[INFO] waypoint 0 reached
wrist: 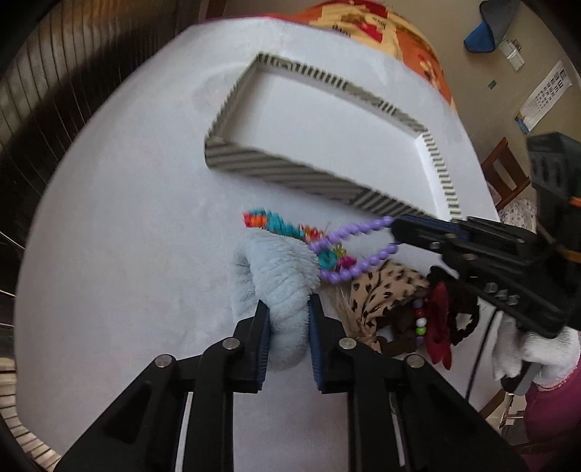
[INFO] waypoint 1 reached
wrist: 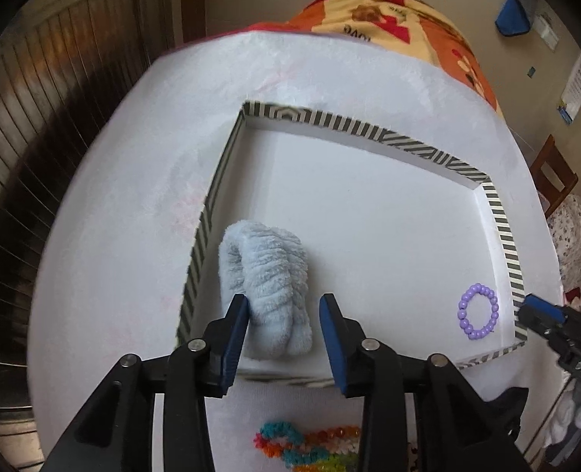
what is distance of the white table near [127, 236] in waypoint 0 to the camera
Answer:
0.142 m
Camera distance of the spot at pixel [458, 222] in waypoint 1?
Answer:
0.223 m
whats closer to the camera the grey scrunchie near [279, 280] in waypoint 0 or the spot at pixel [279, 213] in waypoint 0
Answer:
the grey scrunchie near [279, 280] in waypoint 0
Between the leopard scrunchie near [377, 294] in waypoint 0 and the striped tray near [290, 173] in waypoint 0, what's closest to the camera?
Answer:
the leopard scrunchie
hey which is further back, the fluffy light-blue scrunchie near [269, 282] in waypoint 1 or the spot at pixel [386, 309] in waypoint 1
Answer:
the spot at pixel [386, 309] in waypoint 1
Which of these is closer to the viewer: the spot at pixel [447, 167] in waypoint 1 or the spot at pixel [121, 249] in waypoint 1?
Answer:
the spot at pixel [121, 249] in waypoint 1
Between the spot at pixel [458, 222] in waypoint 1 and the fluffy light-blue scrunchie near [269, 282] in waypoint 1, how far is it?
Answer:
0.237 m
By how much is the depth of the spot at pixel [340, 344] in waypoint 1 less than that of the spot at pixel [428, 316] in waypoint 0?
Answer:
0.089 m
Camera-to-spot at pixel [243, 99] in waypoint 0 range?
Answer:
0.228 m
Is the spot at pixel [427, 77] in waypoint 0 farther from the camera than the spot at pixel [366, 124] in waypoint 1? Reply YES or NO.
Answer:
YES
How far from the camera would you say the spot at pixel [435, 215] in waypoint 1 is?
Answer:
0.219 m
